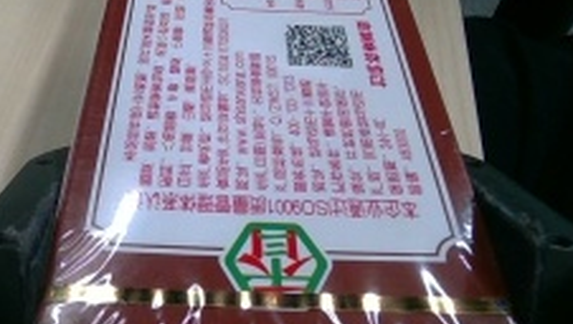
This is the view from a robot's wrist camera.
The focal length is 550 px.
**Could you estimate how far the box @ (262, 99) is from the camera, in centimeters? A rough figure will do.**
9 cm

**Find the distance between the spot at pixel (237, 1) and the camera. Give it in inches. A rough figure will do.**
4 in

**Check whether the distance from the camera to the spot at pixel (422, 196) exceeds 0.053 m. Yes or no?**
Yes

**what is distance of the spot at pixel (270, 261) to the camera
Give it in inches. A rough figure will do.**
3 in

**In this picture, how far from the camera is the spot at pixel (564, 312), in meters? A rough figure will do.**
0.07 m

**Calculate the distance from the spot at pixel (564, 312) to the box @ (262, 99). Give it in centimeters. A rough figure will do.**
5 cm

